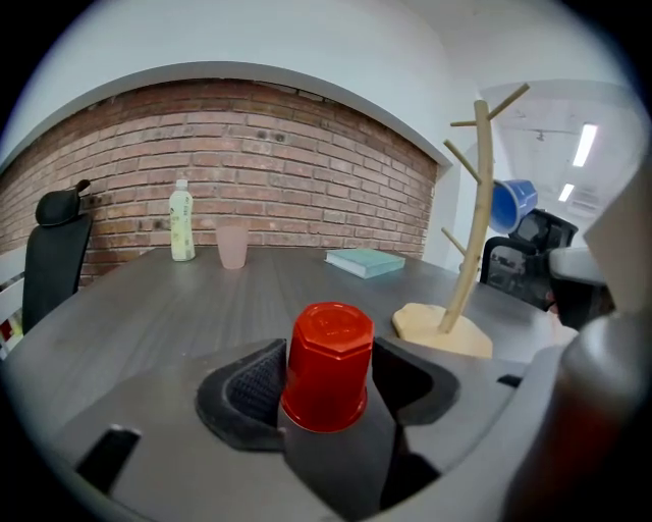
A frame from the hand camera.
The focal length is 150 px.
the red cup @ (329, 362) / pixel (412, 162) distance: 1.106 m
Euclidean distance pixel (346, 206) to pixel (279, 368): 0.706 m
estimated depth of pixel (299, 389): 0.092 m
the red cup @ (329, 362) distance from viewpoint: 0.083 m
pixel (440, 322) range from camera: 0.185 m
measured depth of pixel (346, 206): 0.700 m
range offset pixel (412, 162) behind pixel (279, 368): 0.698 m
